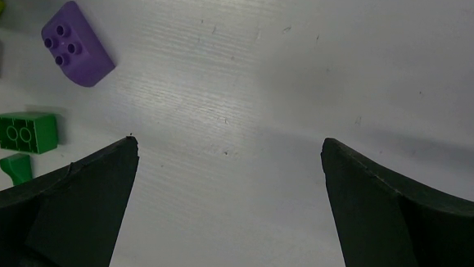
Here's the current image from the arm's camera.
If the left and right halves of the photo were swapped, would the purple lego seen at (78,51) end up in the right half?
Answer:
Yes
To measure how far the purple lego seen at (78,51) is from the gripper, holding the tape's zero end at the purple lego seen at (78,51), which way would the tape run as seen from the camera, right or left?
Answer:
Right
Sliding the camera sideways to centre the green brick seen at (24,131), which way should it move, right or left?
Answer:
Left
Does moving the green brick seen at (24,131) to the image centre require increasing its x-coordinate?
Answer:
Yes
